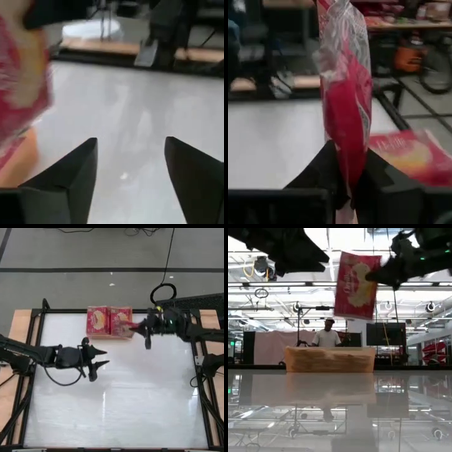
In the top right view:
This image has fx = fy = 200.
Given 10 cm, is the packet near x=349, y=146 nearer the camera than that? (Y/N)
Y
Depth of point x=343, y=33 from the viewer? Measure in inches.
3.0 in
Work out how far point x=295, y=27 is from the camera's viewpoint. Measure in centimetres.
287.4 cm
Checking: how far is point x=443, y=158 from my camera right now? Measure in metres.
0.348 m
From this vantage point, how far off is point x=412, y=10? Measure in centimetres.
323.5 cm
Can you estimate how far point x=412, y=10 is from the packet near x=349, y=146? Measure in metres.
3.711 m
